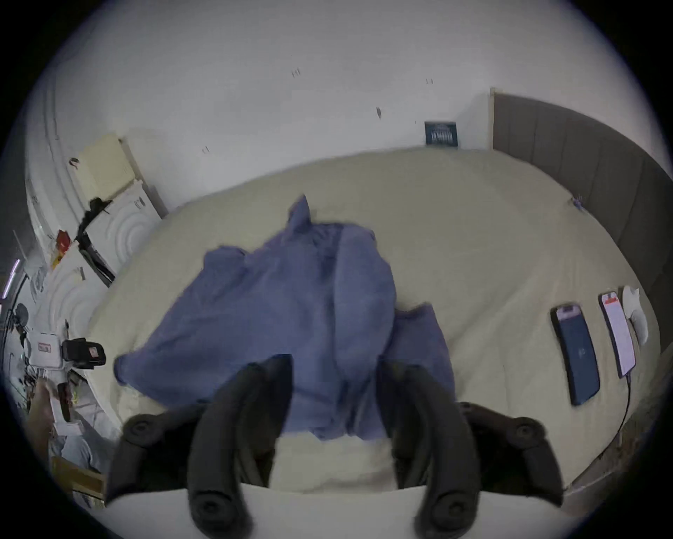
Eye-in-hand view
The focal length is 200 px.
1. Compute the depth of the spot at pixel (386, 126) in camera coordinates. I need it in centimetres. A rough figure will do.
I'd estimate 78cm.
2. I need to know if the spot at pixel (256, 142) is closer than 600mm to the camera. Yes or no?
No.
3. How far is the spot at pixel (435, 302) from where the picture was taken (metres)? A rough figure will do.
Maybe 0.24m.
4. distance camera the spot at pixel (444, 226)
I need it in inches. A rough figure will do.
Depth: 13in.
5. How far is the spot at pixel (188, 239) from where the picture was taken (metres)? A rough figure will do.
0.57m.
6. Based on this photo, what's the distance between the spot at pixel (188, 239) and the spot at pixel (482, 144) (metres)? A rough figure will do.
~1.44m
